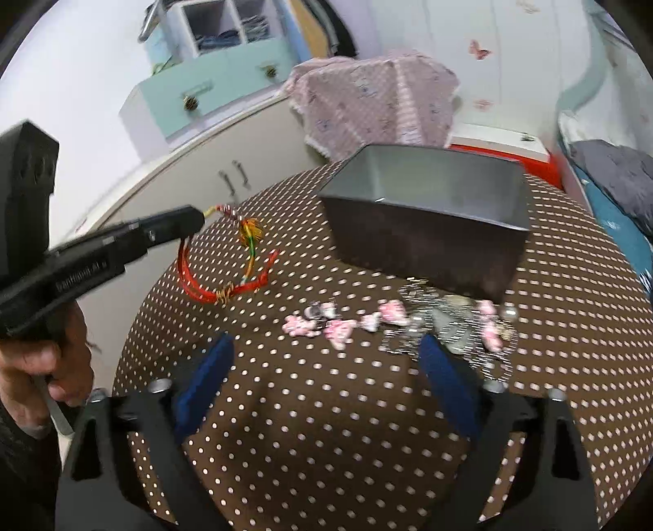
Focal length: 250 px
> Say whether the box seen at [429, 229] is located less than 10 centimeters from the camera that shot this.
no
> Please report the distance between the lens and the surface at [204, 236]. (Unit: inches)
The depth is 12.3 inches.
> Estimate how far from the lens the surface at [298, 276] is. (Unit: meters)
Somewhere near 0.218 meters.
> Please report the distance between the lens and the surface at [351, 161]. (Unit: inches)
7.8 inches or so.
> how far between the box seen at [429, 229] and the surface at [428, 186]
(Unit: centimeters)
About 9.7 centimeters, straight-line.
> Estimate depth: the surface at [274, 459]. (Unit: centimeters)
The camera is 11.8 centimeters from the surface at [274, 459].
